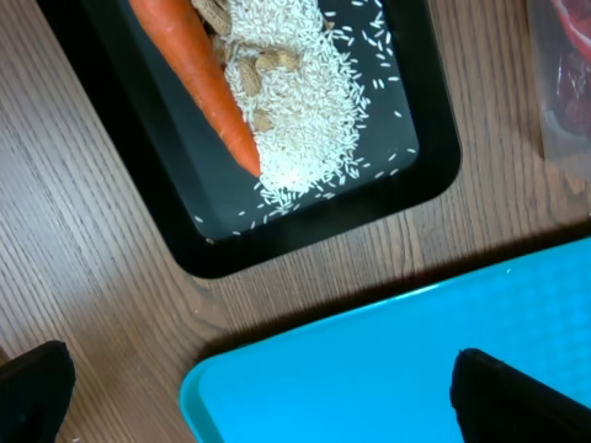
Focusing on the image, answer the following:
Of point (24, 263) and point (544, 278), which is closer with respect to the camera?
point (24, 263)

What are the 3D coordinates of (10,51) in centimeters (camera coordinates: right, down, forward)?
(-18.1, -10.8, 23.8)

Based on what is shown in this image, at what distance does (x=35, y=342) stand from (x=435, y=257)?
1.077 ft

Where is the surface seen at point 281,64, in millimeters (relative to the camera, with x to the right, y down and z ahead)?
(-9, -94, 239)

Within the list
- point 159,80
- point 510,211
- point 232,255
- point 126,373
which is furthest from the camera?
point 126,373

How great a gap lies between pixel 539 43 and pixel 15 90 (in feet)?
1.09

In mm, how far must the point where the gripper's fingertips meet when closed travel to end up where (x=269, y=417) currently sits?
293

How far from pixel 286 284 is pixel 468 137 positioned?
16.7 cm

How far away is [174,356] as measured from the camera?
1.069ft

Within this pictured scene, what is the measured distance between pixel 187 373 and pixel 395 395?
18.0 cm

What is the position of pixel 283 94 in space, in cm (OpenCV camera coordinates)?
(-0.8, -7.8, 24.6)

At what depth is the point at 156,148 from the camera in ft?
0.86

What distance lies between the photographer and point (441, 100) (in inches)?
9.32

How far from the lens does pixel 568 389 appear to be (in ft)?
1.20

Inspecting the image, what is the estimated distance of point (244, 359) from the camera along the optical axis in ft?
1.08

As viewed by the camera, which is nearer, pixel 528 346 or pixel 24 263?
pixel 24 263

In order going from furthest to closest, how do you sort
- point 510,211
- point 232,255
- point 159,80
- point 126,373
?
point 126,373 → point 510,211 → point 232,255 → point 159,80

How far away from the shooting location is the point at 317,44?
0.25 m

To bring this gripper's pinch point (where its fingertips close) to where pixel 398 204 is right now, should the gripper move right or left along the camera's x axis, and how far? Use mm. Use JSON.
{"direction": "right", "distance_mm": 74}

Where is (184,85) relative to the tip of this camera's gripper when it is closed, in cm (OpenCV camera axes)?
(-5.9, -11.6, 14.1)

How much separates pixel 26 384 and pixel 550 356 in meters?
0.39

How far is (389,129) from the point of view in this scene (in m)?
0.27

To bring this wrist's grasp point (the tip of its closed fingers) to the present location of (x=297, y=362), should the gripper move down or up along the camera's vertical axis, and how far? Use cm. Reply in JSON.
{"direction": "down", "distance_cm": 8.3}

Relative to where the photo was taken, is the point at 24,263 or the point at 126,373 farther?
the point at 126,373

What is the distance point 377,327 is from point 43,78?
0.30m

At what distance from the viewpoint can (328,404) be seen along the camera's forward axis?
1.148 ft

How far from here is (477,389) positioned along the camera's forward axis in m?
0.09
